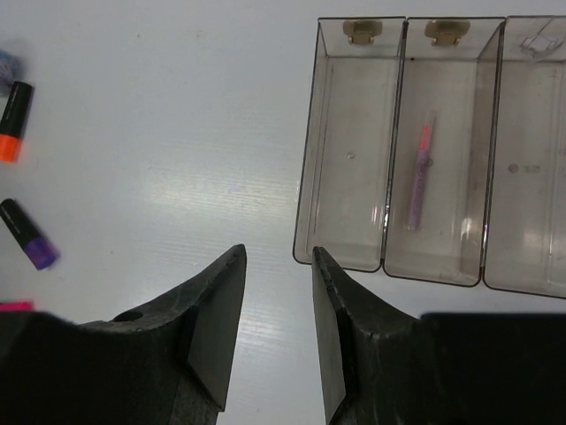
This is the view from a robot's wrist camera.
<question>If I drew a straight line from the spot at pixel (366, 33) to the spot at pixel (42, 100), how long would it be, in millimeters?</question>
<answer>Just about 417 mm.</answer>
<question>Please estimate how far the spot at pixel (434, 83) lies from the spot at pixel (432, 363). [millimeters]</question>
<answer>Just about 381 mm.</answer>
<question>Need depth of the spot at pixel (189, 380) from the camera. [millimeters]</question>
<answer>Around 74 mm.</answer>
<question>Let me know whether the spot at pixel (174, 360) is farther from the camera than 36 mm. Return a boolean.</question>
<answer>True</answer>
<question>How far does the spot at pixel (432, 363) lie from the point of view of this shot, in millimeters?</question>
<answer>Approximately 33 mm.</answer>
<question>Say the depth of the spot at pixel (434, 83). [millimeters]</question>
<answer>Looks like 357 mm.</answer>
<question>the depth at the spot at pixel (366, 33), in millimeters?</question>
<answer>Its depth is about 333 mm.</answer>
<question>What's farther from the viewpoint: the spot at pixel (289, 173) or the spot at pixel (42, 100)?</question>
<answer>The spot at pixel (42, 100), I'd say.</answer>
